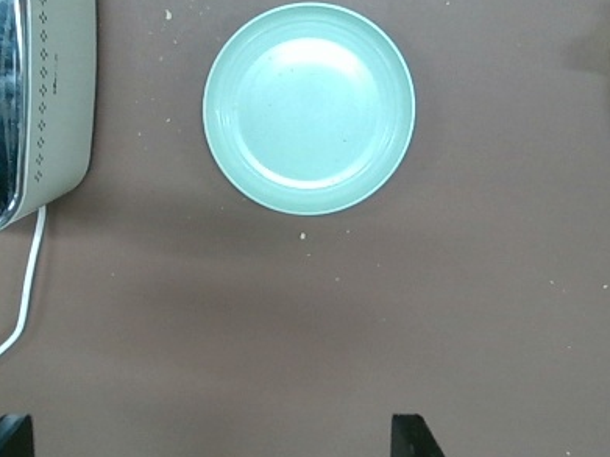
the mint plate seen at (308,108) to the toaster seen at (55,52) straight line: 24.0 centimetres
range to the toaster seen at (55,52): 44.9 centimetres
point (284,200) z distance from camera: 59.6 centimetres
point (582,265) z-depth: 64.1 centimetres
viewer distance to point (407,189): 61.4 centimetres
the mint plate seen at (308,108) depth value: 58.5 centimetres
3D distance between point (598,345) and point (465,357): 13.7 centimetres
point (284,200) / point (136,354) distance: 23.8 centimetres
